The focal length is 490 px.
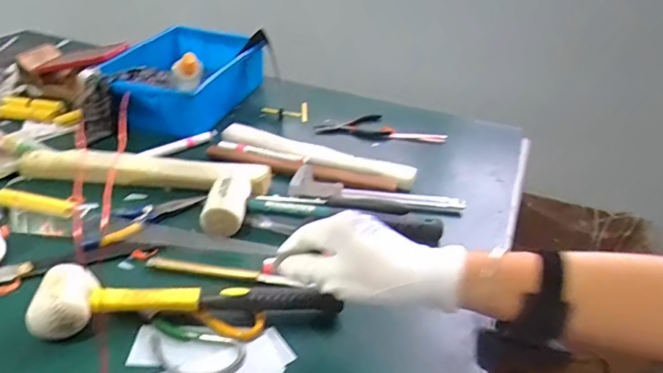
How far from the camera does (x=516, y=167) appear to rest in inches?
28.82

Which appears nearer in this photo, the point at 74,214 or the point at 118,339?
the point at 118,339

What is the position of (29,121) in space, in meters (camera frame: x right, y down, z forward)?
(-0.480, -0.103, 0.778)

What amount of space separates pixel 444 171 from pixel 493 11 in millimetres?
373

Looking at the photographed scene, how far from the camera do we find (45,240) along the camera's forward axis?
1.841 ft

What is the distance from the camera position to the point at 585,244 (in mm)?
1311

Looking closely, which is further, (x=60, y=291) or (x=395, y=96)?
(x=395, y=96)

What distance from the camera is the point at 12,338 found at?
17.99 inches

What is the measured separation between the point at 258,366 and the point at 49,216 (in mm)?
338

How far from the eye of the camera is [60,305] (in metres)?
0.43

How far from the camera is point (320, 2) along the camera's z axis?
141.2 centimetres

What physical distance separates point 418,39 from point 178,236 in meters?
0.88

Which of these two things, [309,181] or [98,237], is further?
[309,181]

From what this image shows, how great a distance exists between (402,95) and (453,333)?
1067 millimetres

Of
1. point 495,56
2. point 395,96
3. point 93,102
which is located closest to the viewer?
point 93,102

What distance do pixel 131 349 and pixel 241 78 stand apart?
1.867ft

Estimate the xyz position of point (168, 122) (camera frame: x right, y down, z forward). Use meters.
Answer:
(-0.258, -0.102, 0.775)

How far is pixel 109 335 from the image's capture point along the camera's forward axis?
1.495 ft

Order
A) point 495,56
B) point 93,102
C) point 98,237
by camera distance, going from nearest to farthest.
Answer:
point 98,237, point 93,102, point 495,56

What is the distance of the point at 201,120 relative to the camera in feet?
2.53

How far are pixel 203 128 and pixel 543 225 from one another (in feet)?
3.09

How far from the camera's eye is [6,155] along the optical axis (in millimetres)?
694

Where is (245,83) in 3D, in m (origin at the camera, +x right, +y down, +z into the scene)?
(-0.163, -0.196, 0.929)
